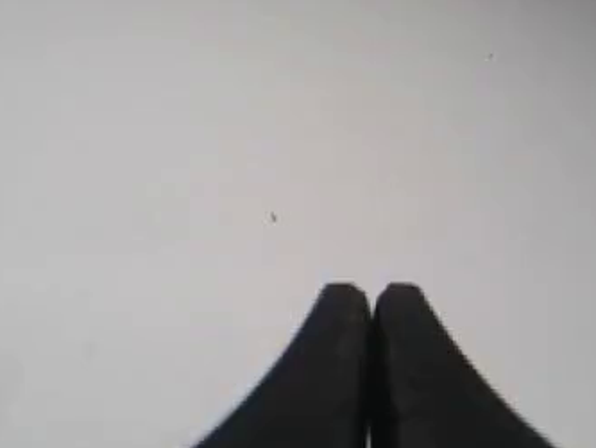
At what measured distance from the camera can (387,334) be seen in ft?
0.330

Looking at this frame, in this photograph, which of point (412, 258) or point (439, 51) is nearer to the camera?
point (412, 258)

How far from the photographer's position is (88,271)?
0.390 meters

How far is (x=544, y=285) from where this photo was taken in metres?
0.379

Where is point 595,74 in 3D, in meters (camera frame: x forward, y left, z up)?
(0.528, -0.183, 0.092)

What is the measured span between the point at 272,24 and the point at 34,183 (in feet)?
0.698

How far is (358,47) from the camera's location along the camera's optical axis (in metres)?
0.558

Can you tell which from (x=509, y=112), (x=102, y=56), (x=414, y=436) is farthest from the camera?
(x=102, y=56)

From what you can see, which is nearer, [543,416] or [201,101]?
[543,416]

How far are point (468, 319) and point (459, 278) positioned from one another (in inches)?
0.99

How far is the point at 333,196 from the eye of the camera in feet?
1.412

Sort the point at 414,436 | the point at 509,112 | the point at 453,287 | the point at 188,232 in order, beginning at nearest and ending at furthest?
the point at 414,436 → the point at 453,287 → the point at 188,232 → the point at 509,112

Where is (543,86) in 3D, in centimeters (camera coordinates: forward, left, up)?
(51.6, -14.7, 8.2)

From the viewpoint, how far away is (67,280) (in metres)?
0.385

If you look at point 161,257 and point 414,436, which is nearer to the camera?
point 414,436

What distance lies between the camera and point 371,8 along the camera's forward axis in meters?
0.605

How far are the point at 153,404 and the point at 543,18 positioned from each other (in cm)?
39.8

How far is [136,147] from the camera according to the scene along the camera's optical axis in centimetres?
46.5

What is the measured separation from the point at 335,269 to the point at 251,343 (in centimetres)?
5.5

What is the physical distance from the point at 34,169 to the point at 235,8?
214 mm

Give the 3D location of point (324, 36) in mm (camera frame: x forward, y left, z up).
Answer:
(569, -17, 122)

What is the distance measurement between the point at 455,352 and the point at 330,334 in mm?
14

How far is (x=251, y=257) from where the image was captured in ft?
1.297
